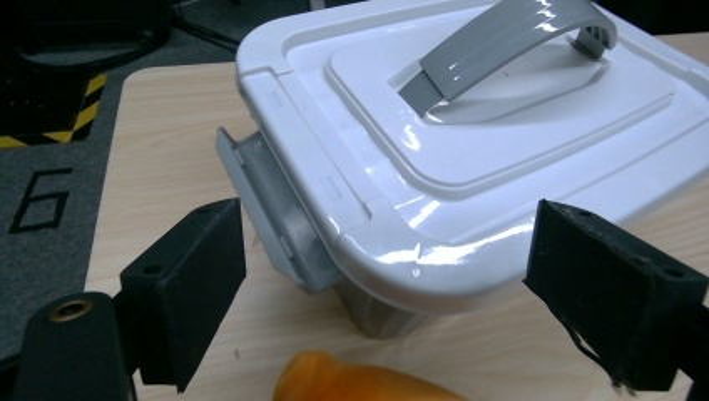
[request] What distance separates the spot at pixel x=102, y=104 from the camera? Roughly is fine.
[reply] 122 centimetres
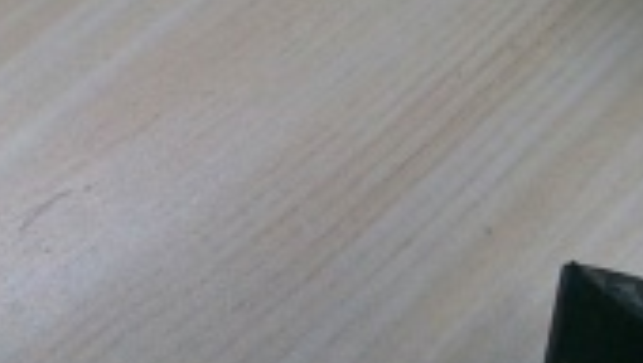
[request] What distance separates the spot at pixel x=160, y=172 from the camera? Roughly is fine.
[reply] 12 centimetres
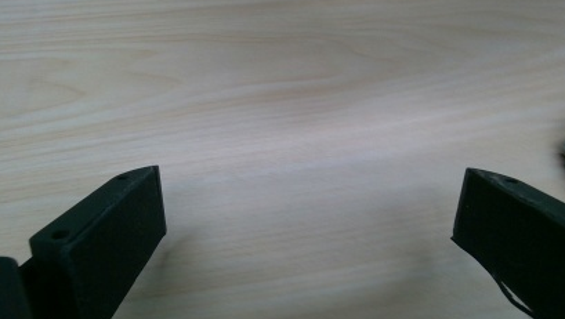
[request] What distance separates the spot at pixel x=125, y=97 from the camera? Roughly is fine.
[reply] 14 centimetres
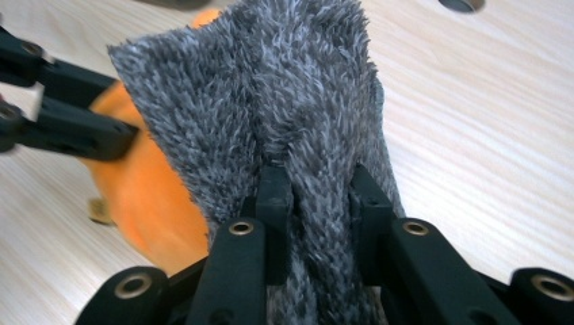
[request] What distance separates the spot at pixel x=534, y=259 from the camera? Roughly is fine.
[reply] 19 centimetres
